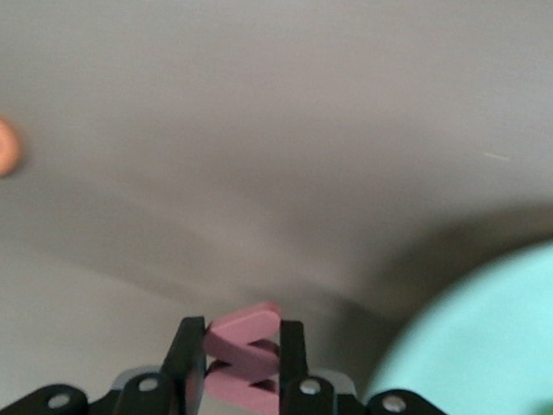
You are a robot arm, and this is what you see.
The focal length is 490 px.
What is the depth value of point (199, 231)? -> 0.209 m
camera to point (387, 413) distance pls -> 0.110 m
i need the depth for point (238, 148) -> 0.197 m
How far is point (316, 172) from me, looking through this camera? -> 0.201 m
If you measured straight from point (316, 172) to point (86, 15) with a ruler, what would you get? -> 0.107 m
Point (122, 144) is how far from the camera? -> 0.197 m
